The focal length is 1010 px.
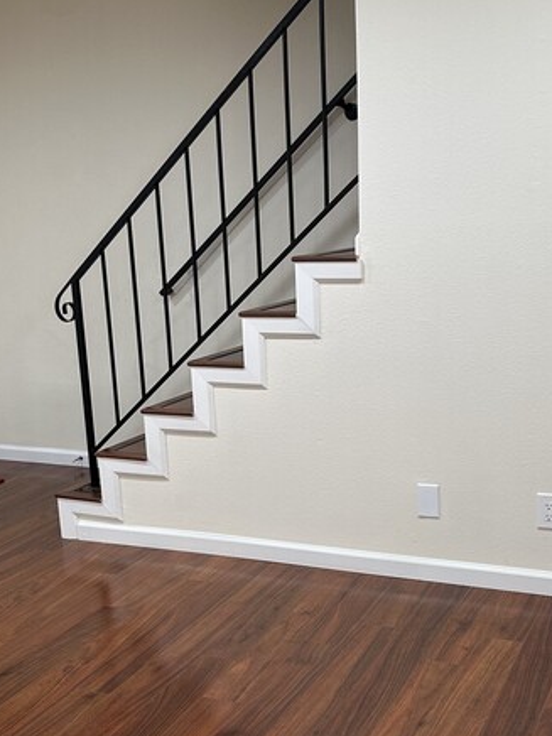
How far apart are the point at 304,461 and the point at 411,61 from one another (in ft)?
4.83

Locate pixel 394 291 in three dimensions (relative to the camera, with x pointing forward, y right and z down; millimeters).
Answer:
(3597, 418, -267)

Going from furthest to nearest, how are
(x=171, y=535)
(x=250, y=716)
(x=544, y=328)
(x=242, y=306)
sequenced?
(x=242, y=306), (x=171, y=535), (x=544, y=328), (x=250, y=716)

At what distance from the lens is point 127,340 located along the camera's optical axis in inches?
209

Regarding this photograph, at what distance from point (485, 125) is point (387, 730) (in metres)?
1.96

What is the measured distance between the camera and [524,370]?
11.3ft

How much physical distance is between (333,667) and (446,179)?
1662 millimetres

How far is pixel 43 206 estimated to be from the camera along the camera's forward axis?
548 cm

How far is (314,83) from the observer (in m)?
4.66

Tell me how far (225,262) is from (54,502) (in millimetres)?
1444

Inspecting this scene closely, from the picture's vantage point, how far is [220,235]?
16.4 ft

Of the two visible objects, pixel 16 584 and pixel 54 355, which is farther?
pixel 54 355

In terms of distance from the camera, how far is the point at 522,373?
344 centimetres

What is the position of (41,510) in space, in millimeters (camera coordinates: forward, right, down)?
(4842, -1130, 690)

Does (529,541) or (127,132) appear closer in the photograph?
(529,541)

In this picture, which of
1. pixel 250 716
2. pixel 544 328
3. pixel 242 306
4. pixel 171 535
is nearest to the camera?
pixel 250 716

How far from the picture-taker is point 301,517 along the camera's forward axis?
390 centimetres

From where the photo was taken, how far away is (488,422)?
3521 millimetres

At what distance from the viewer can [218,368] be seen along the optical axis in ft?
12.8

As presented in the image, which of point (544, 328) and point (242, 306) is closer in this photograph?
point (544, 328)

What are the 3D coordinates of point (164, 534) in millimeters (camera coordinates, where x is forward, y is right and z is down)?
(4179, -465, 696)

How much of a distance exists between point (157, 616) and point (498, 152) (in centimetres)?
196

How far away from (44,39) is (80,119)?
0.43 metres
